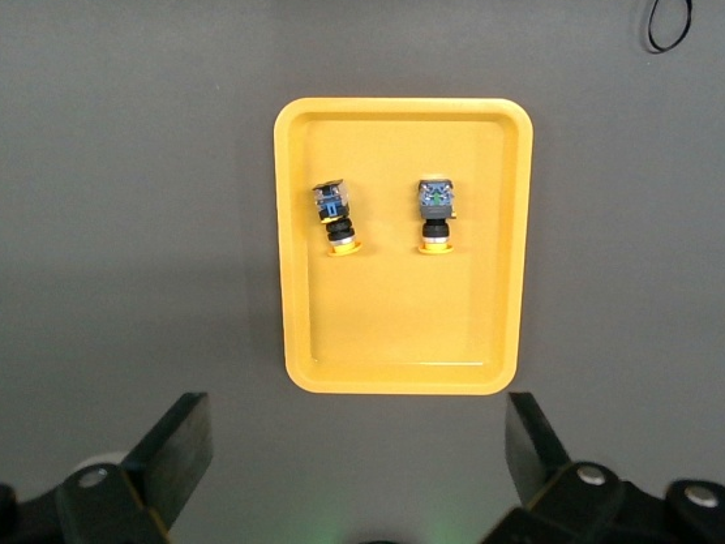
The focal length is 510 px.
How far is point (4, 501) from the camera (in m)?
0.10
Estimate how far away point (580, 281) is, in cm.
57.3
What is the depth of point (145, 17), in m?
0.52
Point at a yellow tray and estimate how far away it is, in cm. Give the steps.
Pixel: (387, 318)
Endpoints: (403, 99), (403, 393)
Apparent span = 393 - 99 = 294 px
Real span ≈ 33.0 cm
Distance = focal length * real span / apparent span = 510 * 33.0 / 294 = 57.2 cm
